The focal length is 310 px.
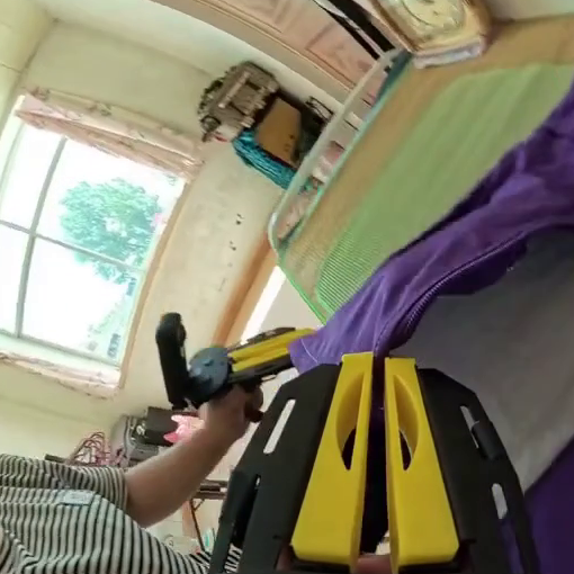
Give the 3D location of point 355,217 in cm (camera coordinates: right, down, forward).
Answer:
(15.7, -17.0, 75.4)

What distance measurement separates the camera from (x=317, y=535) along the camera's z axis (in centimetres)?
5.2

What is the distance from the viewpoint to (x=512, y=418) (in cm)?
24.3

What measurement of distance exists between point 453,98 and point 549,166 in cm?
40.3

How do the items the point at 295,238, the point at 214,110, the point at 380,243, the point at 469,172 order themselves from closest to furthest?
the point at 469,172 → the point at 380,243 → the point at 295,238 → the point at 214,110

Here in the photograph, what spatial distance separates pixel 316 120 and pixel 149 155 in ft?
4.519

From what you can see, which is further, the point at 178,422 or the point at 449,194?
the point at 178,422

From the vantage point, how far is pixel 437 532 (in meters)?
0.046

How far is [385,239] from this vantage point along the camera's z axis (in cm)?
61.2

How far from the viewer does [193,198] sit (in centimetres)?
278.0

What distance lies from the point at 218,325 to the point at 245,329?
0.452 meters

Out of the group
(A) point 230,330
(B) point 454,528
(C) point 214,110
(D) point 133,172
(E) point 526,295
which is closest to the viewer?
(B) point 454,528

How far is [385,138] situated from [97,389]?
137.27 inches

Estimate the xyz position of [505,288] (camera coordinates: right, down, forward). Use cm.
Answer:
(26.1, -1.0, 32.1)

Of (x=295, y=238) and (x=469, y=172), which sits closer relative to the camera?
(x=469, y=172)

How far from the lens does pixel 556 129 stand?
1.081 feet

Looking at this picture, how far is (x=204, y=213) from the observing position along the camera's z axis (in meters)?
2.854

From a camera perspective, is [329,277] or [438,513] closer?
[438,513]

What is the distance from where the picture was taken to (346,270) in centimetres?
68.9

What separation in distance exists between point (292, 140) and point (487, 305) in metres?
2.130

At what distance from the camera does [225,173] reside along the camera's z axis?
2.768 m

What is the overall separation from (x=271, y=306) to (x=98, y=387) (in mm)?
2111

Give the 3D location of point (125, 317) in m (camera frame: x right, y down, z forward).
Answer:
(-1.634, 0.232, 3.054)
